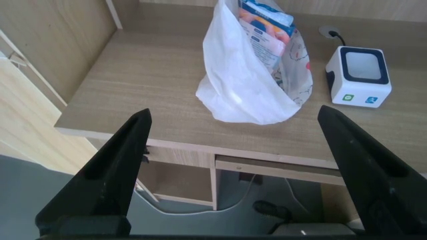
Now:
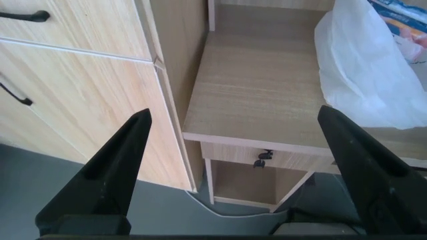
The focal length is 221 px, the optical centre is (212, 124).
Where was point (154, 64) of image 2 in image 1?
[10, 59]
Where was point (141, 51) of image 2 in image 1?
out of view
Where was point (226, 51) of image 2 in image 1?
[126, 49]
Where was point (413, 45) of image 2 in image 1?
[277, 41]
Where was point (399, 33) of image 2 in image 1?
[265, 30]
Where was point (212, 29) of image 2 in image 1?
[119, 27]
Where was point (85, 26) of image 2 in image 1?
out of view
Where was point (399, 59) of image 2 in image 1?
[249, 54]
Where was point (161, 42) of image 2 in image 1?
[13, 38]
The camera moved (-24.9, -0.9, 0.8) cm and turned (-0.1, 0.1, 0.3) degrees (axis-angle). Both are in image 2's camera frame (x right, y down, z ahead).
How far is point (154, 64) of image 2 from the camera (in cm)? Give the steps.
Match in image 1: (10, 59)
Lens distortion: small
Corrected for the turn = (10, 59) rotated by (0.1, -0.1, -0.3) degrees = (9, 60)
Disparity in x = 9 - 154 = -145 px
Pixels from centre = 9 - 212 = -203 px
Depth = (focal length * move right - pixels from centre * move ahead) / disparity = (221 * (-24.9) - (-203) * 0.8) / (-145) = (-5502.9 - (-162.4)) / (-145) = -5340.5 / (-145) = 36.8 cm
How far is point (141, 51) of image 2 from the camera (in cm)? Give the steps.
Match in image 1: out of view, so can't triangulate
Estimated depth ≈ 34.5 cm
